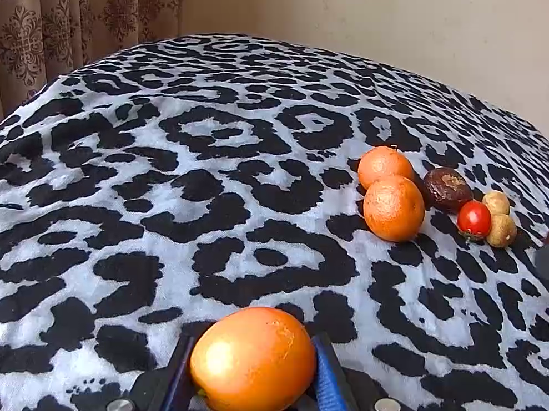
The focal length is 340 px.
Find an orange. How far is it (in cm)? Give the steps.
Location: (252, 363)
Opposite edges: (204, 393), (306, 331)
Span in pixels = sqrt((306 - 204)^2 + (393 - 331)^2) = 119 px
Physical span: about 3.7 cm
Depth = focal length * physical span / span in pixels = 340 * 3.7 / 119 = 10.6 cm
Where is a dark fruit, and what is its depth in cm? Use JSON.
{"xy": [446, 190], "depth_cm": 21.8}
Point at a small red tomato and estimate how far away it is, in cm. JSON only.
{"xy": [474, 218], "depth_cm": 20.0}
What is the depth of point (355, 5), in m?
0.788
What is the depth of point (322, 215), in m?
0.203
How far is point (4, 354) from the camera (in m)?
0.113
